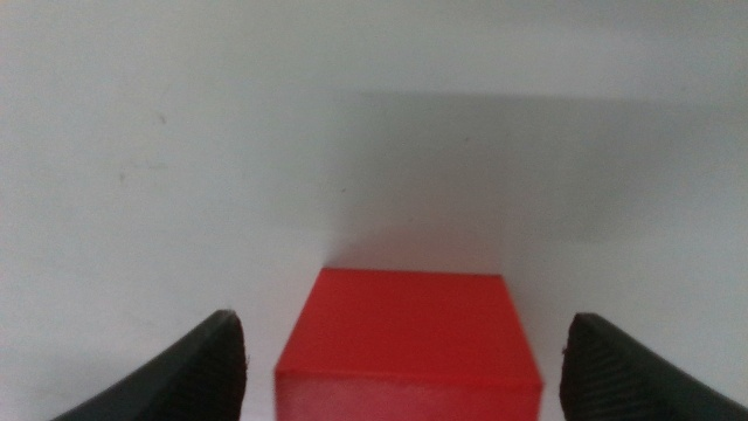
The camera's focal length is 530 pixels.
Q: Give the horizontal offset in the image from the fingertips to the red cube near x=408, y=344. Tell me briefly.
A: 0.1 cm right or so.
Q: depth of the red cube near x=408, y=344
Tell me briefly.
A: Its depth is about 11.9 cm.
